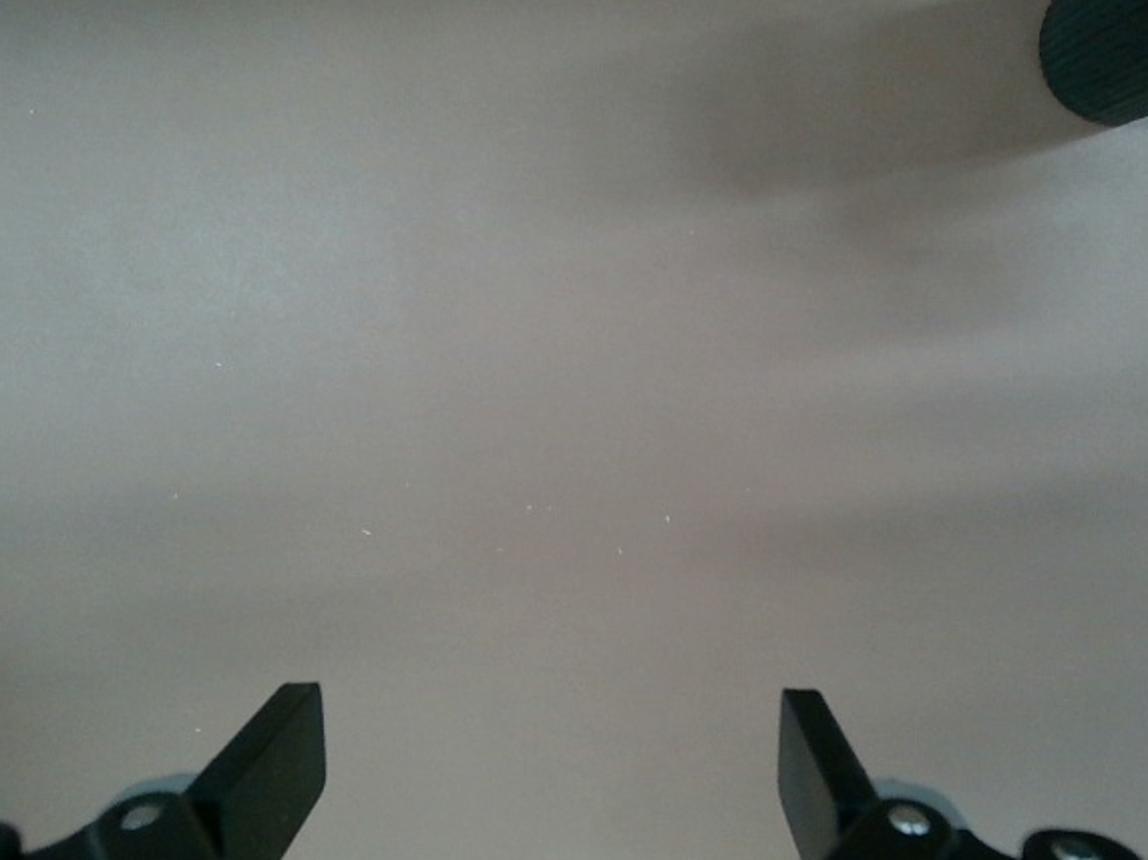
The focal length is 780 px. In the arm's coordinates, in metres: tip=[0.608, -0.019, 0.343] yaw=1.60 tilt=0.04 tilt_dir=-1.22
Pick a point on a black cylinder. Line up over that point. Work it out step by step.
Black cylinder: pixel (1142, 35)
Spot straight below the gripper: (607, 449)
Offset right in the picture: about 0.262 m
Offset up in the picture: about 0.215 m
Picture right, in the arm's axes = (cos(yaw), sin(yaw)) = (cos(1.60), sin(1.60)) = (-0.029, 1.000)
Picture up, in the arm's axes = (-sin(yaw), cos(yaw)) = (-1.000, -0.029)
Move = offset right * picture right + offset up * picture up = 0.262 * (-0.029, 1.000) + 0.215 * (-1.000, -0.029) = (-0.223, 0.256) m
Goal = tip + move = (0.608, -0.019) + (-0.223, 0.256) = (0.385, 0.237) m
Length of the move = sqrt((-0.223)^2 + 0.256^2) = 0.340 m
Already lined up (within 0.02 m)? 0.340 >= 0.02, so no
